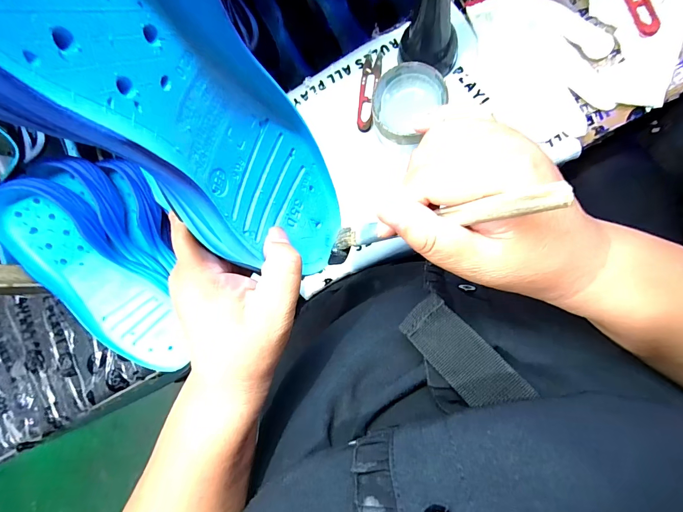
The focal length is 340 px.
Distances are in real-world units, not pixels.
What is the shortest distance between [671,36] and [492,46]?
18.6 centimetres

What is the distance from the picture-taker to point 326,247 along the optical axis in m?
0.258

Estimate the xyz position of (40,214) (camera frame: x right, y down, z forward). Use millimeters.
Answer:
(-308, -42, 351)

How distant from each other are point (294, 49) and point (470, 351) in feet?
1.634

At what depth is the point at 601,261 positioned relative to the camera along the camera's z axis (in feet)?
0.574

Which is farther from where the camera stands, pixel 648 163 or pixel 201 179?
pixel 648 163

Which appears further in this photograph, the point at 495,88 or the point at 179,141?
the point at 495,88

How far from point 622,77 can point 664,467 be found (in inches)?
17.23

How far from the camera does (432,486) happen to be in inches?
5.37

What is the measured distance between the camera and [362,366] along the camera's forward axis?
23.9 centimetres

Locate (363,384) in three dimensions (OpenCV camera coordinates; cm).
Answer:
(1.5, 8.8, 23.6)

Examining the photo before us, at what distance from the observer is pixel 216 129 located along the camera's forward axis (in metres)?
0.167

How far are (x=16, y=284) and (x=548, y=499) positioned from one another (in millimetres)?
463

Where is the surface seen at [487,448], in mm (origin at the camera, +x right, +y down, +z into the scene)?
(60, 79, 142)

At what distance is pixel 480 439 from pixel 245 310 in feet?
0.437

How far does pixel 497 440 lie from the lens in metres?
0.143

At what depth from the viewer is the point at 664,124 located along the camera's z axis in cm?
49.8

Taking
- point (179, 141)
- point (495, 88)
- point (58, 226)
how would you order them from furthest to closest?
point (495, 88) → point (58, 226) → point (179, 141)

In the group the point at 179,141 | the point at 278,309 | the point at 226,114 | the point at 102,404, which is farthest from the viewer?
the point at 102,404

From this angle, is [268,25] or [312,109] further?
[268,25]

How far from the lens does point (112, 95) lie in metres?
0.120

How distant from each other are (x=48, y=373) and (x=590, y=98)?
30.80 inches

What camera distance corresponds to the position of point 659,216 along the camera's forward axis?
0.469 meters
